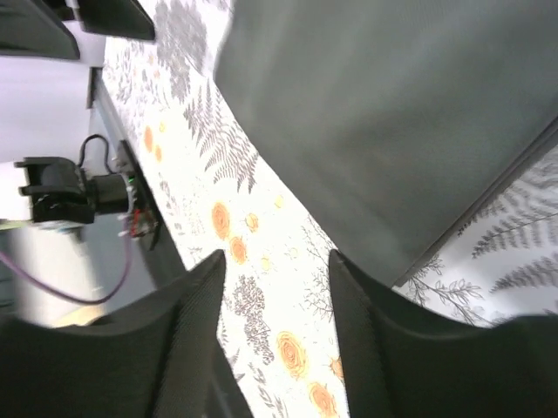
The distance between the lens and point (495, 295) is 6.3 in.
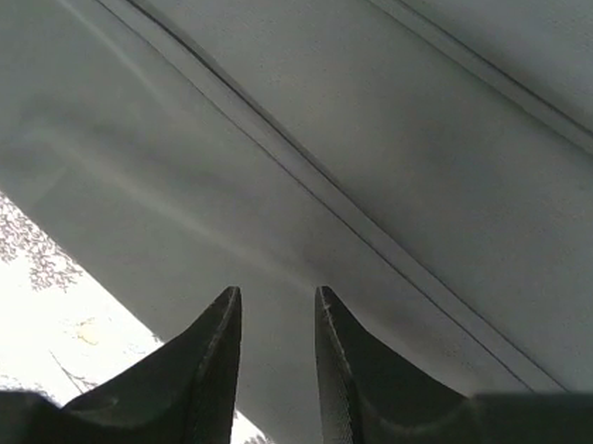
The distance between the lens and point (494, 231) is 6.9 in.
